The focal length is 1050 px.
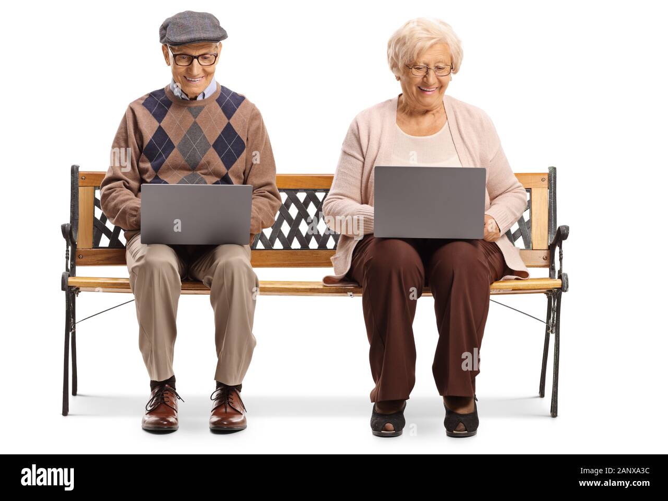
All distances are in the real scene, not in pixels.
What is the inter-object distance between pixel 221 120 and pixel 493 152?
3.75 ft

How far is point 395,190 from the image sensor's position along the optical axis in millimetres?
3924

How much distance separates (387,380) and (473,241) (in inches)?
24.7

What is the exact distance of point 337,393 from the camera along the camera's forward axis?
4.65 m

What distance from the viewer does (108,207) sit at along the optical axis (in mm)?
4318

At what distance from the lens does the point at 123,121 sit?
441 centimetres

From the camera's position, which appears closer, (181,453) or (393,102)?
(181,453)

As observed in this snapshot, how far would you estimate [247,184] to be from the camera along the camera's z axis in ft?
14.0

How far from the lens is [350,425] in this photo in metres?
4.12

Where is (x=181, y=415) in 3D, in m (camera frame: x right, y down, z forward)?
(-0.62, 0.67, 4.24)

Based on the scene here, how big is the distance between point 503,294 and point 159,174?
4.93 ft

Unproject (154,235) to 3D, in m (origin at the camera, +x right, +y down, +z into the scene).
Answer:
(-0.70, -0.06, 4.10)

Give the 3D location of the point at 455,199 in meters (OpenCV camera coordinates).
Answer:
(0.46, -0.19, 3.94)

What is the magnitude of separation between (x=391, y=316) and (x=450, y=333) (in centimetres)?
23

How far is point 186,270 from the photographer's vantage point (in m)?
4.29

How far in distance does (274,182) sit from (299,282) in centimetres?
44

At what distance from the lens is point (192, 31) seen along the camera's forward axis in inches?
166

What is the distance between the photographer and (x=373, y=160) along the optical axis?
428cm

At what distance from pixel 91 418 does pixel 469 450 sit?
152 cm
